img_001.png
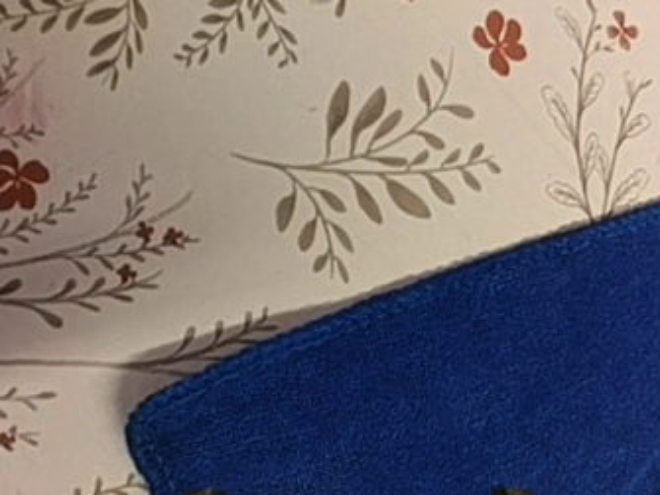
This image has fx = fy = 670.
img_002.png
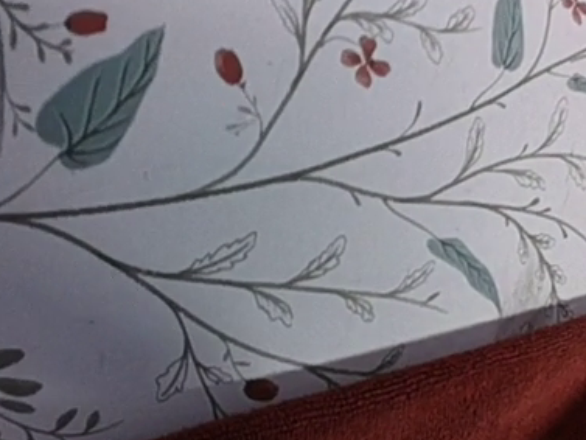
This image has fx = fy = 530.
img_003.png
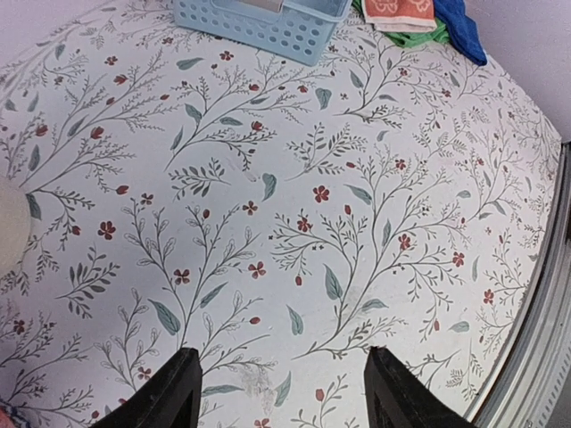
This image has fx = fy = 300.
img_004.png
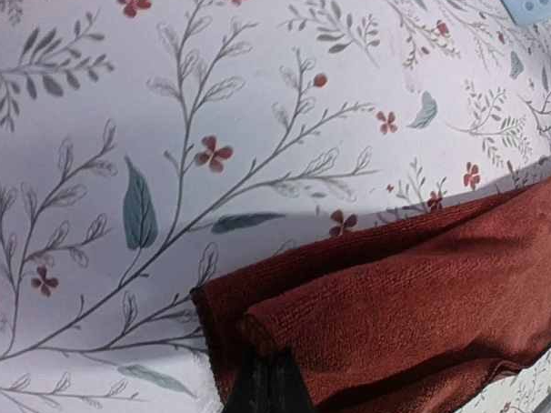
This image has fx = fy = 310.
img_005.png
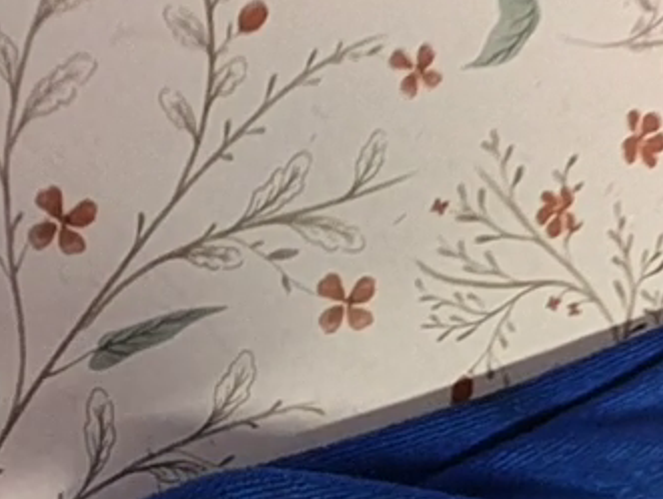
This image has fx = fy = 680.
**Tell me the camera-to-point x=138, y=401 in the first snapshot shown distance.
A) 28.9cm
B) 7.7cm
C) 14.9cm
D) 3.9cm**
C

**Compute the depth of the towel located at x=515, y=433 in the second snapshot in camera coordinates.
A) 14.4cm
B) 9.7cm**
A

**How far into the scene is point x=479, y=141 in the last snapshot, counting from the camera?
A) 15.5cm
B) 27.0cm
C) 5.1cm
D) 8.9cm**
A

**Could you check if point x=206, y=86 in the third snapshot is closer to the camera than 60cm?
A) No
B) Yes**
B

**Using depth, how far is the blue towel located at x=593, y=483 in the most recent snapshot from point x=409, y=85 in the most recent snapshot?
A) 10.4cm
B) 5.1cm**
A

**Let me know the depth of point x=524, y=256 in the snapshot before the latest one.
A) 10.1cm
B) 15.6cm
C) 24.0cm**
B

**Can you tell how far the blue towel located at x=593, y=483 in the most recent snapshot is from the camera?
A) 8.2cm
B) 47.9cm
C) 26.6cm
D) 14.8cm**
D

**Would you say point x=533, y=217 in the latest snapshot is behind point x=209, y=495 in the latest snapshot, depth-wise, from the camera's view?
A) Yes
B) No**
A

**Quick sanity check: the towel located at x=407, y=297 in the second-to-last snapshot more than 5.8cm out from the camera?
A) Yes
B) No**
A

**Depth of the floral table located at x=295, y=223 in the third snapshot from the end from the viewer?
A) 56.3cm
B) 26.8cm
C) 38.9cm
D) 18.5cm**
B

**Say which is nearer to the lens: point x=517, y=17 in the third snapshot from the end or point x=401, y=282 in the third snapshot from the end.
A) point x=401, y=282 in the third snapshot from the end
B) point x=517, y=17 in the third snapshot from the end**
A

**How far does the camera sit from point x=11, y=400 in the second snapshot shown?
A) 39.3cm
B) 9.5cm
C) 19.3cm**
B

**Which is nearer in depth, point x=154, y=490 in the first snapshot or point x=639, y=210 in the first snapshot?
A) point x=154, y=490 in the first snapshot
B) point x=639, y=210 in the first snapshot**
A

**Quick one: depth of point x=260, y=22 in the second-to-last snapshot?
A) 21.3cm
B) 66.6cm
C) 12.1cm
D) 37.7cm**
C

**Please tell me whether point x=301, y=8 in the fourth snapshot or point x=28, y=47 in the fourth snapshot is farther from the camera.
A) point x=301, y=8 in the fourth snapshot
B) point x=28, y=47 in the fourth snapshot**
A

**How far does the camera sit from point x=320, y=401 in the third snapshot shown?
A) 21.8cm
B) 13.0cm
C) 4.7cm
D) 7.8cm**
A

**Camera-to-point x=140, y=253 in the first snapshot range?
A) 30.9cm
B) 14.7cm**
B

